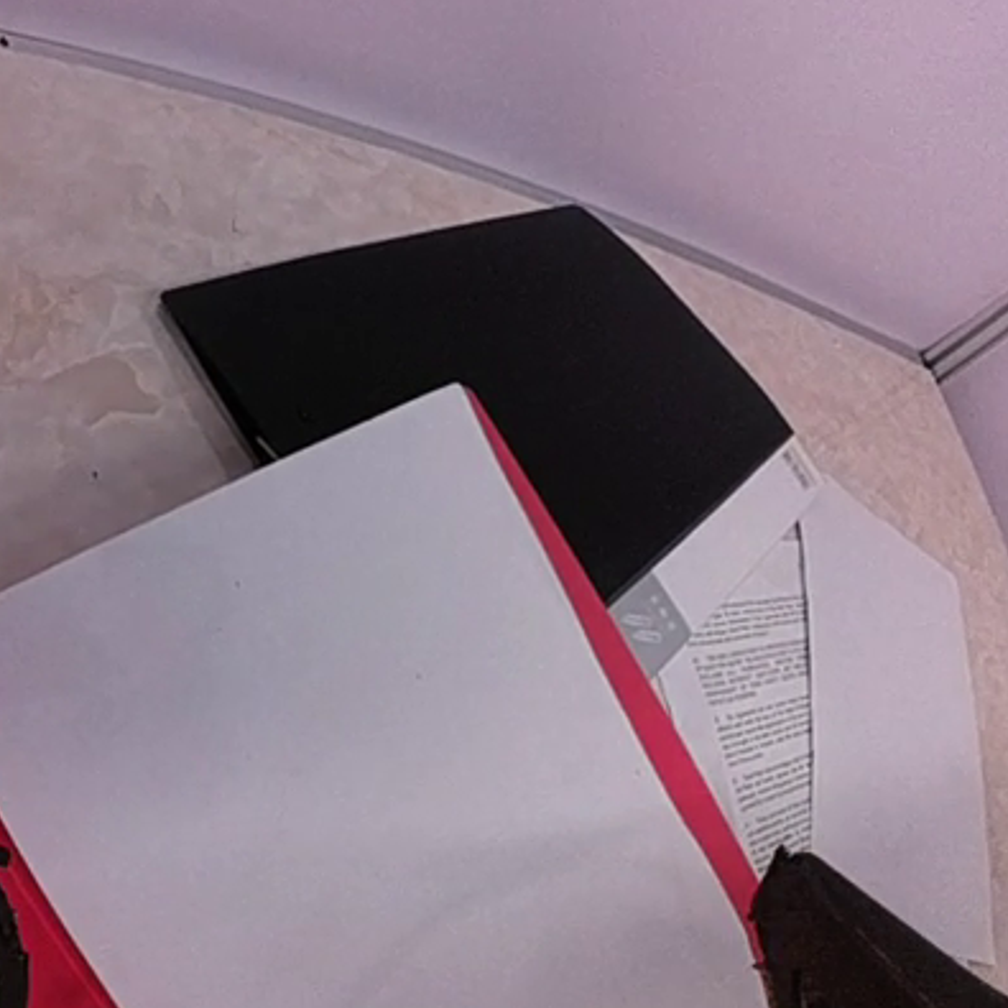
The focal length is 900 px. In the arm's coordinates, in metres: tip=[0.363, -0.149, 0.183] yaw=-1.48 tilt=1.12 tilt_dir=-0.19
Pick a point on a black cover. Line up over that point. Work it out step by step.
Black cover: at (504, 348)
Where the gripper would land: (95, 960)
Error right in the image ≈ 0.154 m
Error up in the image ≈ 0.271 m
Image right, in the arm's axes = (cos(yaw), sin(yaw)) = (cos(-1.48), sin(-1.48)) = (0.091, -0.996)
Image up, in the arm's axes = (-sin(yaw), cos(yaw)) = (0.996, 0.091)
Move = error right × image right + error up × image up = 0.154 × (0.091, -0.996) + 0.271 × (0.996, 0.091) = (0.284, -0.129) m
Target = tip + move = (0.363, -0.149) + (0.284, -0.129) = (0.647, -0.278) m
Length of the move = √(0.284² + (-0.129)²) = 0.312 m
Already lined up (within 0.02 m)? 0.312 ≥ 0.02, so no
